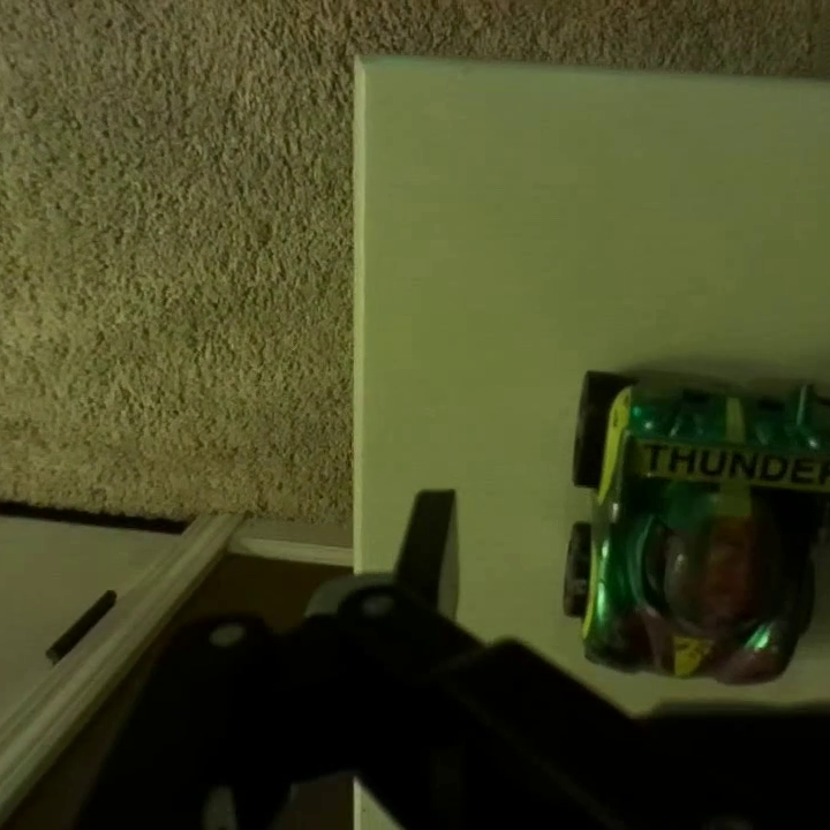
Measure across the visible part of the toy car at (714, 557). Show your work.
Real size ≈ 6.9 cm
Opposite edges: (706, 676), (726, 390)
Size in the image = √((726 - 706)² + (676 - 390)²) = 287 px
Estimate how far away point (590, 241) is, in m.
0.20
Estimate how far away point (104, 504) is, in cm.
107.0
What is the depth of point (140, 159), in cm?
92.6
